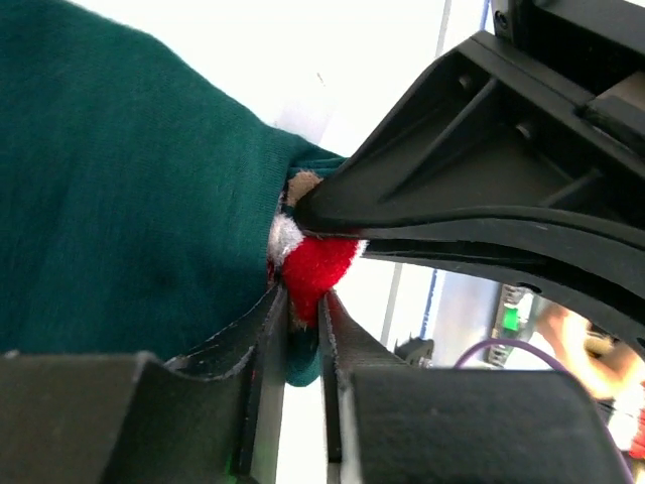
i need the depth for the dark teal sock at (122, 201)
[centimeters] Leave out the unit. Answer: 9.7
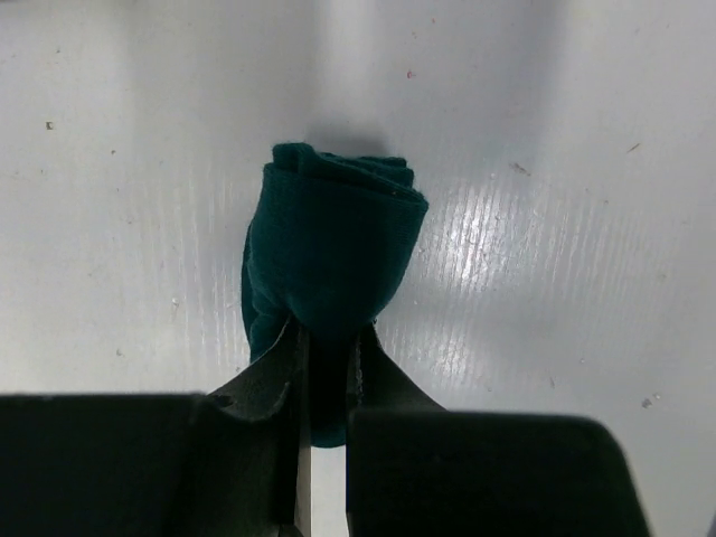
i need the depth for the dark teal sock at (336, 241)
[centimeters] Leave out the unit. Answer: 11.7
